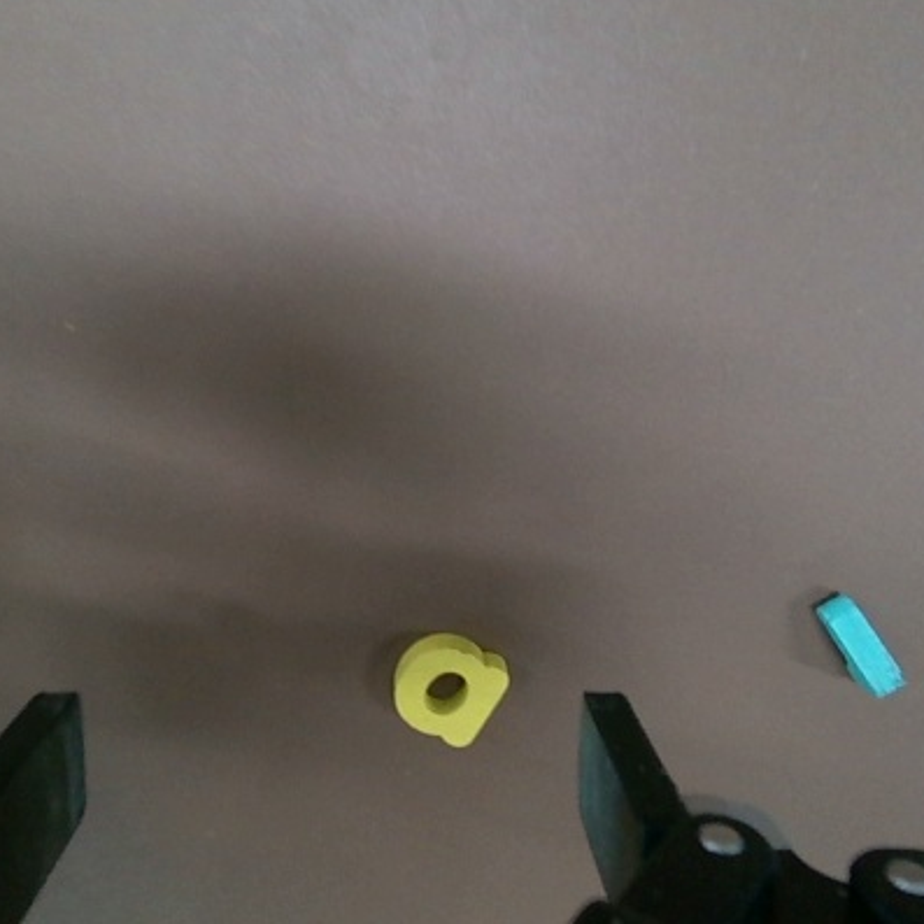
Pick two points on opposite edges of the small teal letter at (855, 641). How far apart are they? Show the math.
Actual size ≈ 2.8 cm
Edges: (827, 594), (889, 695)
Size in pixels = √((889 − 827)² + (695 − 594)²) = 119 px
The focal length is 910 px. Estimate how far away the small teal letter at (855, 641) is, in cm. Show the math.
Distance from the camera = focal length × actual size ÷ size in pixels = 910 × 2.8 ÷ 119 = 21.4 cm
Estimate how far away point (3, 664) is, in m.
0.219
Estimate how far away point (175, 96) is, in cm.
19.4
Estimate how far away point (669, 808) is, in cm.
11.5
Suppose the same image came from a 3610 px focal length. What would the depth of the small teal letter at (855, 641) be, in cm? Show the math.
Distance from the camera = focal length × actual size ÷ size in pixels = 3610 × 2.8 ÷ 119 = 84.9 cm
